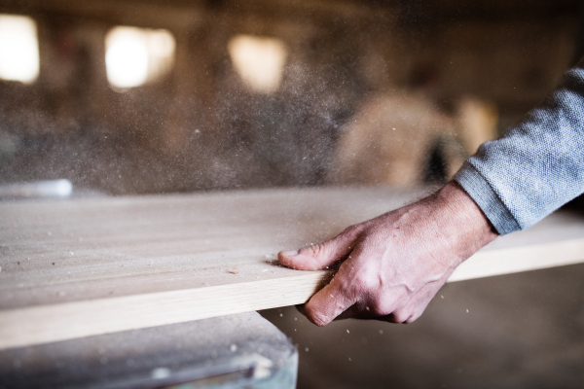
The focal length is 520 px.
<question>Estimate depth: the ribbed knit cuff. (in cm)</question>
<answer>46.6</answer>
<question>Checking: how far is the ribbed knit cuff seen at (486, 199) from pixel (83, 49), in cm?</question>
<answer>48.9</answer>
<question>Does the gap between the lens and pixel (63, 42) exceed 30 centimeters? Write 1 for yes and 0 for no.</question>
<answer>1</answer>
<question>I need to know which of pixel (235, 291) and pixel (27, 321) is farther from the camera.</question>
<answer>pixel (235, 291)</answer>
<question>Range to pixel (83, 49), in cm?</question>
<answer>62.4</answer>
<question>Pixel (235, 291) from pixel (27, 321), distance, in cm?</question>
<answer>13.8</answer>
